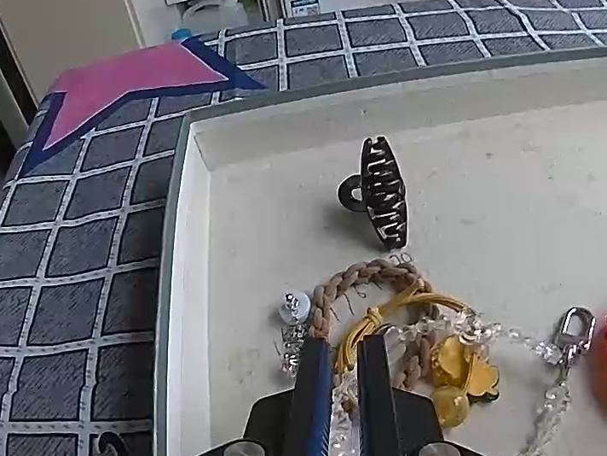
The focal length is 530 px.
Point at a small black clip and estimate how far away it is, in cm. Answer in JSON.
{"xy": [377, 193], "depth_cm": 20.4}
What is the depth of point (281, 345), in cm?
18.5
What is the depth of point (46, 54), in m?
0.833
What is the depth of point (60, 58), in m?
0.848
